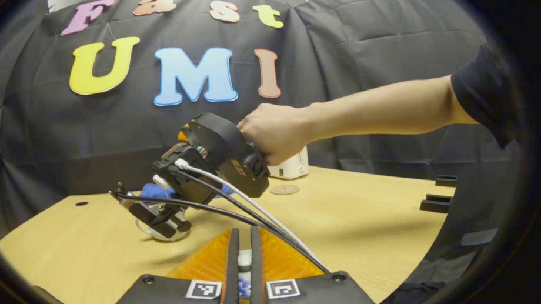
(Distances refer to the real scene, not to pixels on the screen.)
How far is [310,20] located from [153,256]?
5.220 ft

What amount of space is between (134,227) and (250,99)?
81.2 cm

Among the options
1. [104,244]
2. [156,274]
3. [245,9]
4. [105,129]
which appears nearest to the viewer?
[156,274]

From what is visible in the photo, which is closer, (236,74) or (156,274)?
(156,274)

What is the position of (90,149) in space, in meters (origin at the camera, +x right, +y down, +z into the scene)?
(-0.738, -0.010, 0.510)

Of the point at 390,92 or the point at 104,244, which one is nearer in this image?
the point at 390,92

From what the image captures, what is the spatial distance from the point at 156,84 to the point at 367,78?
3.431 feet

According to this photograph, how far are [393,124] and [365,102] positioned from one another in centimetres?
5.1

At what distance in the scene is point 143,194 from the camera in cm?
52.0

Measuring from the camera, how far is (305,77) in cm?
105.4

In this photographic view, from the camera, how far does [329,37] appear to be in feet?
3.130

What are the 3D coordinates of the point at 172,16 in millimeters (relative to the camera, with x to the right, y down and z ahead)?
(-497, -855, 665)

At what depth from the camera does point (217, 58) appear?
817mm

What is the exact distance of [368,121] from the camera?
219 mm

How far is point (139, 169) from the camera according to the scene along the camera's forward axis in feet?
2.102

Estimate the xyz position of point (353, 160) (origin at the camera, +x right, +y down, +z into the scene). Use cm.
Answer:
(44.8, 5.0, 93.8)

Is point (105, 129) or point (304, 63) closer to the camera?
point (105, 129)

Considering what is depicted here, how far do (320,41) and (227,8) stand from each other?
0.648 meters

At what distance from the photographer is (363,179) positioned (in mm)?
666

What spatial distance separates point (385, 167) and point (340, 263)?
0.732 metres

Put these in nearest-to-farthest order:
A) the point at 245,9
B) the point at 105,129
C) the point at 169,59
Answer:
the point at 105,129
the point at 169,59
the point at 245,9

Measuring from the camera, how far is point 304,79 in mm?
1055

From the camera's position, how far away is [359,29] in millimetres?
782
